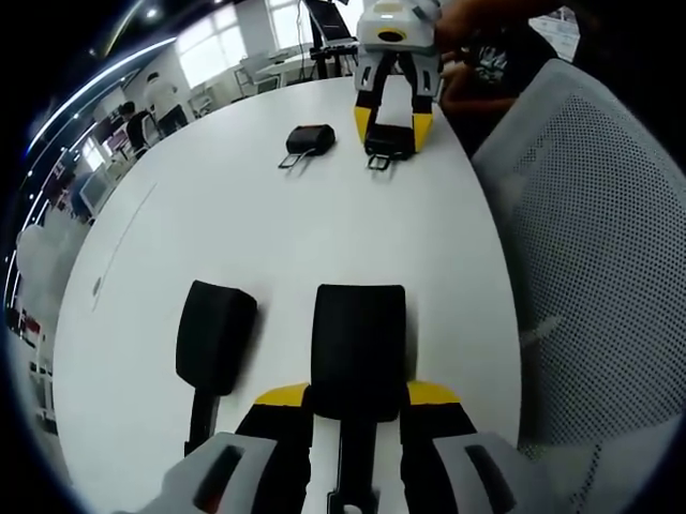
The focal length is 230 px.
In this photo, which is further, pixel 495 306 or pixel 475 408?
pixel 495 306

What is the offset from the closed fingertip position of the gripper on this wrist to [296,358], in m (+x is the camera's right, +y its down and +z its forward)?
(-0.040, -0.004, 0.018)

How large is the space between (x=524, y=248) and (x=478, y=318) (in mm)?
92

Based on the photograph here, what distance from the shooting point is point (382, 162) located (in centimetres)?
21.6

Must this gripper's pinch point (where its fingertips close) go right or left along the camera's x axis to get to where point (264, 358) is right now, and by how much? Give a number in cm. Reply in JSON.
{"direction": "left", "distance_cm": 6.3}

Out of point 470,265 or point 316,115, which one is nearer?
point 470,265

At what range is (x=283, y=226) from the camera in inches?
7.33

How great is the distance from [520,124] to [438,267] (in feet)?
0.589

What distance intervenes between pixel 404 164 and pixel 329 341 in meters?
0.191

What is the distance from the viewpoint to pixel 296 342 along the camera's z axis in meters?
0.139

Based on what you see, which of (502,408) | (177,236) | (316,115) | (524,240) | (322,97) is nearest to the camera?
(502,408)

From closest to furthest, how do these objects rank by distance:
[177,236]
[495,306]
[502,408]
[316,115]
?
[502,408], [495,306], [177,236], [316,115]

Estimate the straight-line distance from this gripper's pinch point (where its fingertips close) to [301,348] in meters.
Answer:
0.044

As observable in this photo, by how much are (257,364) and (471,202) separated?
0.710 ft

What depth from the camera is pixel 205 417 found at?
10.9 cm

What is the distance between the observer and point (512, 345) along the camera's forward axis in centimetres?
12.2

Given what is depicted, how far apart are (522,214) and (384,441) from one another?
8.50 inches

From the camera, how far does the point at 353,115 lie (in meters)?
0.285

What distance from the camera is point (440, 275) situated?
0.151 meters

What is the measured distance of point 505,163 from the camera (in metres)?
0.183

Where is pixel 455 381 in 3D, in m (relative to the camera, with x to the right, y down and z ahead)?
(0.061, 0.066, 0.117)

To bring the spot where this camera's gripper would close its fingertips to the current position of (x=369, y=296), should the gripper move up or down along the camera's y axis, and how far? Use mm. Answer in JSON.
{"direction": "up", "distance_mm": 47}

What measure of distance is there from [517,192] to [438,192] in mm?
85

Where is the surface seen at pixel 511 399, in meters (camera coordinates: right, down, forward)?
(0.102, 0.083, 0.104)

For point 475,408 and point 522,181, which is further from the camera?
point 522,181

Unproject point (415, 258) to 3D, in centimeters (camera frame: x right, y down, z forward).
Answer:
(4.4, -1.0, 16.0)

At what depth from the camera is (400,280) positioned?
0.501 ft
